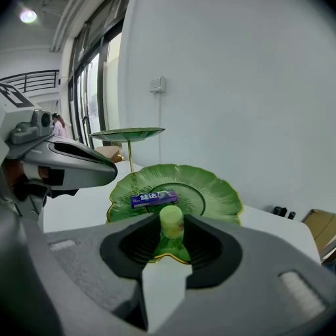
How far is the spot at pixel x=201, y=93 from me, looking through this camera (mm)? 376 mm
I need to know: is the green leaf plate seen at x=215, y=192 nearer the camera than the pale cylinder seen at x=171, y=224 is? no
The spot at pixel x=244, y=179 is how far from the camera (mm)? 418 mm
I'd like to know which is nearer the camera: the spot at pixel x=123, y=188 or the spot at pixel x=245, y=153. the spot at pixel x=123, y=188
Is the spot at pixel x=103, y=176 more distant from the camera than 180 mm? no
